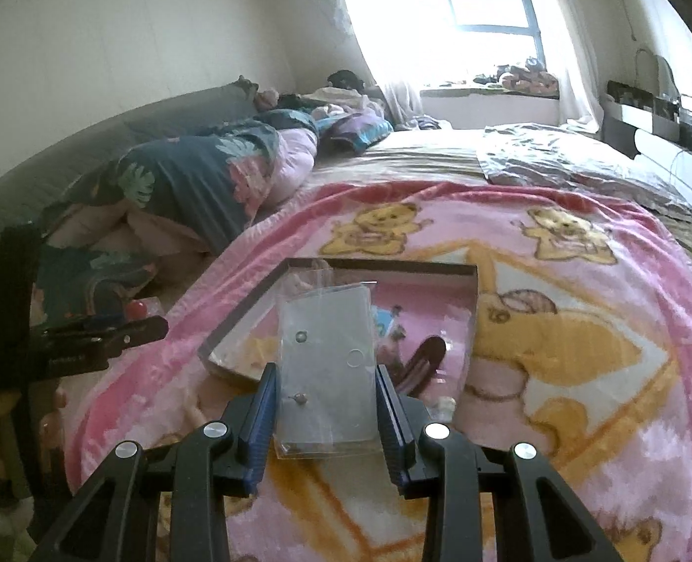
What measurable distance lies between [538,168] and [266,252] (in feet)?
2.451

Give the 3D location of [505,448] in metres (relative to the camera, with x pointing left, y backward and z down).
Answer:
(-0.139, -0.203, 0.138)

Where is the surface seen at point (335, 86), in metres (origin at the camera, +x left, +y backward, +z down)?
(0.063, -2.267, -1.717)

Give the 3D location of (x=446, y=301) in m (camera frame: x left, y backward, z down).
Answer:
(-0.128, -0.369, 0.025)

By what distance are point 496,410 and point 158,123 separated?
1.775 m

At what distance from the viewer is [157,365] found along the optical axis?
14.93 inches

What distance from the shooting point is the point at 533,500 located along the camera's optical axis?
1.78 inches

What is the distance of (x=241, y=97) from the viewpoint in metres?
1.731

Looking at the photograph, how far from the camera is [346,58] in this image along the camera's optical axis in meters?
2.232

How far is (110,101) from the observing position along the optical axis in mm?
1054

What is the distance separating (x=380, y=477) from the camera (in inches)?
8.22

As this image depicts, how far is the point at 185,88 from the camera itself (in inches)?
58.91

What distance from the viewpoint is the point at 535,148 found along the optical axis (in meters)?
0.939

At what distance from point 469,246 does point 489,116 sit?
246.5 cm

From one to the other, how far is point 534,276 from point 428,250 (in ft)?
0.580

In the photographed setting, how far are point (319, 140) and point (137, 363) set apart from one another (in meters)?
1.161

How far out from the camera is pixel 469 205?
1.936ft

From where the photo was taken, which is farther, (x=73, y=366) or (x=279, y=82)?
(x=279, y=82)

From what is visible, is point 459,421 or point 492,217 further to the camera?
point 492,217

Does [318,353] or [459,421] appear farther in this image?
[459,421]

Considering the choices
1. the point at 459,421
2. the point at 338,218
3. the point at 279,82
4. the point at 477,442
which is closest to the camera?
the point at 477,442

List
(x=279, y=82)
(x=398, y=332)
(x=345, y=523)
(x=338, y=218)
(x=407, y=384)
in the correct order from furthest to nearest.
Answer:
(x=279, y=82), (x=338, y=218), (x=398, y=332), (x=407, y=384), (x=345, y=523)

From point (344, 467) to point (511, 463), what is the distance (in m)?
0.201
